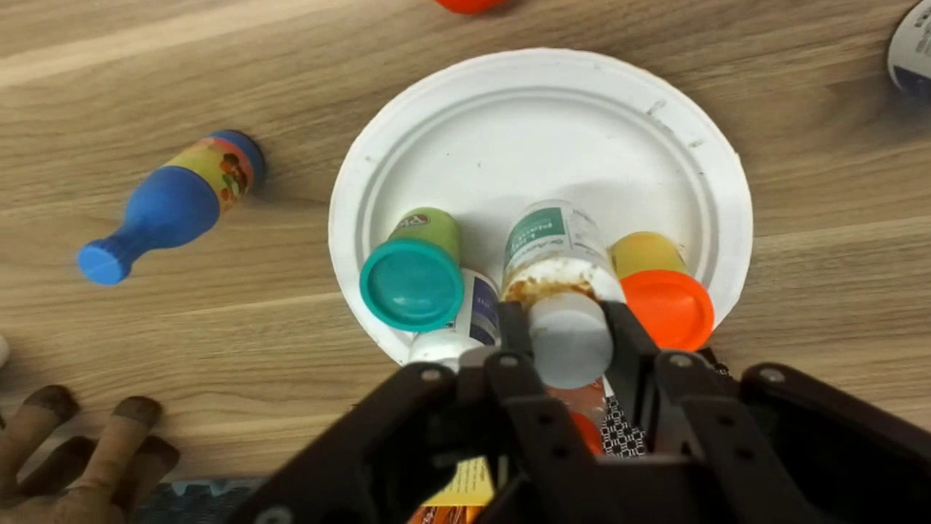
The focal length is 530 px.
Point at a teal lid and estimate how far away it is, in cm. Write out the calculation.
Location: (412, 288)
Endpoints: (360, 284), (462, 284)
Apparent span = 462 - 360 = 102 px
Physical span ≈ 4.9 cm
Distance from the camera = focal length × physical span / apparent span = 530 × 4.9 / 102 = 25.5 cm
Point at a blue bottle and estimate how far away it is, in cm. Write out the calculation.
Location: (192, 190)
Endpoints: (148, 177), (191, 240)
Apparent span = √((191 - 148)² + (240 - 177)²) = 76 px
Physical span ≈ 3.2 cm
Distance from the camera = focal length × physical span / apparent span = 530 × 3.2 / 76 = 22.3 cm
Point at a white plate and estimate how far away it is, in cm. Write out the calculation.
Location: (534, 124)
Endpoints: (330, 222), (743, 172)
Apparent span = √((743 - 330)² + (222 - 172)²) = 416 px
Physical span ≈ 20.5 cm
Distance from the camera = focal length × physical span / apparent span = 530 × 20.5 / 416 = 26.1 cm
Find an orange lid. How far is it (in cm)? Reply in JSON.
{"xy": [670, 304], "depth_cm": 25.0}
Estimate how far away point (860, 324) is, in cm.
31.1
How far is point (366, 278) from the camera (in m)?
0.253
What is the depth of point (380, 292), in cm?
26.2
